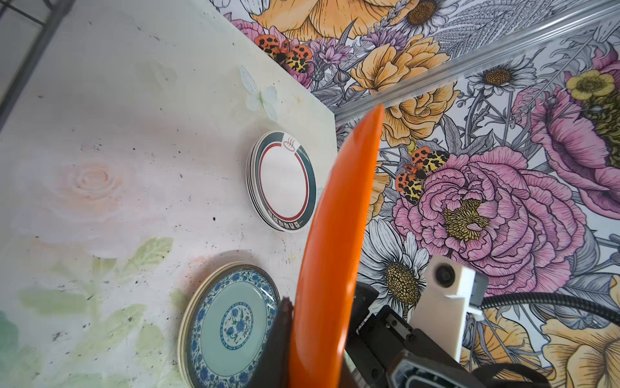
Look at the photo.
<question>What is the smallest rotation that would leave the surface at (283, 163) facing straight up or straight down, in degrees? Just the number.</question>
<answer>3</answer>
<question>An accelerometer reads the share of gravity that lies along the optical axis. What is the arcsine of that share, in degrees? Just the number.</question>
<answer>34</answer>
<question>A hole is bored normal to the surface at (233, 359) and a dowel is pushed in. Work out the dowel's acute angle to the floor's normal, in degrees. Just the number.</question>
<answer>7</answer>
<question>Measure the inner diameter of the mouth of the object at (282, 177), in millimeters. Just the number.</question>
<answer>161</answer>
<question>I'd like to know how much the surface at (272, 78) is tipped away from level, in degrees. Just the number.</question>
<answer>0</answer>
